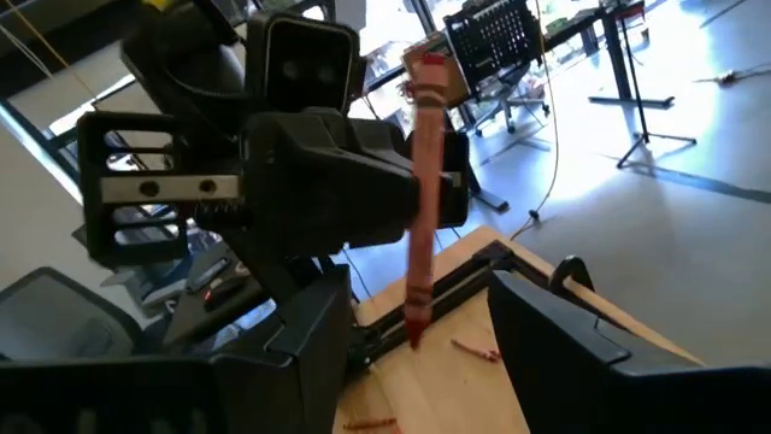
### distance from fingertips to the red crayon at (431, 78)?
0.056 m.

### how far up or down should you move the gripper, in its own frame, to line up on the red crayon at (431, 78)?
Up 0.054 m.

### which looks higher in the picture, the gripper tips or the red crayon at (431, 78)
The red crayon at (431, 78).

